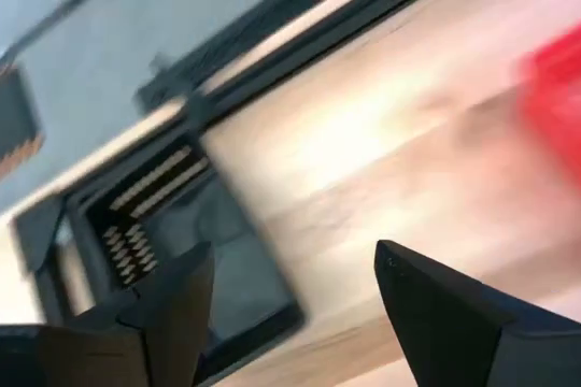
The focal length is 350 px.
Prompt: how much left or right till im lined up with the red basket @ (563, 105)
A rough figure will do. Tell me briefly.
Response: Something like 6 inches right.

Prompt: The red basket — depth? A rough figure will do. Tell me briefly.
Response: About 7 inches from the camera.

